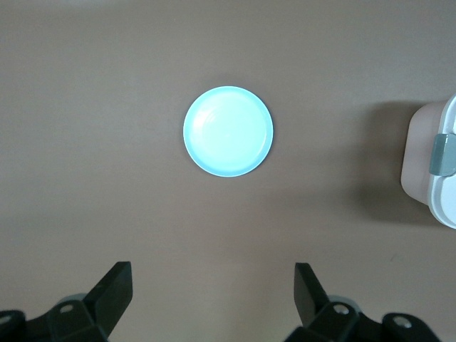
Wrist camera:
Query: Current distance from fingertips to the blue plate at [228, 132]?
A. 17 inches
B. 8 inches
C. 4 inches
Result: A
Query: Check whether the box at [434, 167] sits less than 10 inches away from the jaw tips.
A. No
B. Yes
Result: A
